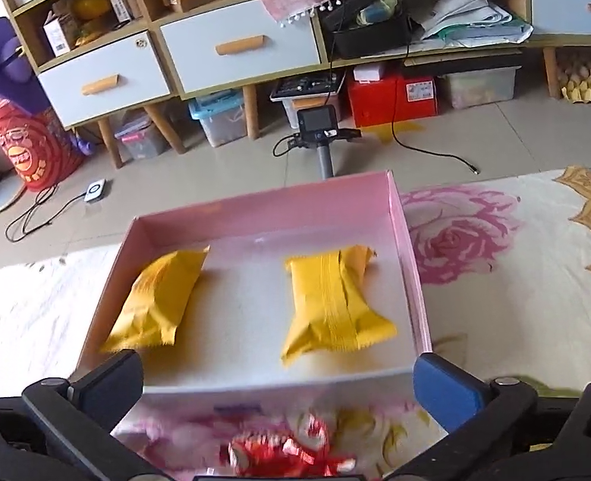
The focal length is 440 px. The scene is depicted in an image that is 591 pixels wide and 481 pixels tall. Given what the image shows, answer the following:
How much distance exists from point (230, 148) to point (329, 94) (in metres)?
0.330

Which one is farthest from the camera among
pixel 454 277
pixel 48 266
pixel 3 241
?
pixel 3 241

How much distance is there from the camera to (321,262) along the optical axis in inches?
12.72

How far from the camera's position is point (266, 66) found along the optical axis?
3.406 feet

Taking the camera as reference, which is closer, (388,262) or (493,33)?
(388,262)

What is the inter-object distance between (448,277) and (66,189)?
1.310 m

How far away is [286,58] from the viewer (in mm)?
1020

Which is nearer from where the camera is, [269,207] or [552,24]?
[269,207]

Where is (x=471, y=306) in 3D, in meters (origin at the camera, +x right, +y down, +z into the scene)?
(0.133, 0.049, 0.312)

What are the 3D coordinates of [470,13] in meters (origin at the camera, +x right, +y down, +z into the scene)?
(0.436, -0.562, 0.929)

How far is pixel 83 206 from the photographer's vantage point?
119.3cm

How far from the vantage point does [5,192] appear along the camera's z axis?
1.418m

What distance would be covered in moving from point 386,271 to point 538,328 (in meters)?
0.131

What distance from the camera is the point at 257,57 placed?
1.020 meters

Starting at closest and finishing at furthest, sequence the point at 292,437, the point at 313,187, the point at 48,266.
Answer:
the point at 292,437, the point at 313,187, the point at 48,266

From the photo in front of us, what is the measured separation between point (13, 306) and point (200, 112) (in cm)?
85.0

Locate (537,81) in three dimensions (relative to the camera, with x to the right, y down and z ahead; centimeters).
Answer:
(73.8, -48.6, 113.7)

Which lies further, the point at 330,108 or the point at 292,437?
the point at 330,108

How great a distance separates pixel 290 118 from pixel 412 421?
1035 millimetres

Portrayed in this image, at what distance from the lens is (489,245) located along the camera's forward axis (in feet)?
1.143

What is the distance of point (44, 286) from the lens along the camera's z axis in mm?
448

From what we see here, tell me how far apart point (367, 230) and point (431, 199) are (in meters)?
0.073

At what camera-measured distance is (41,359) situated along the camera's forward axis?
0.371 m
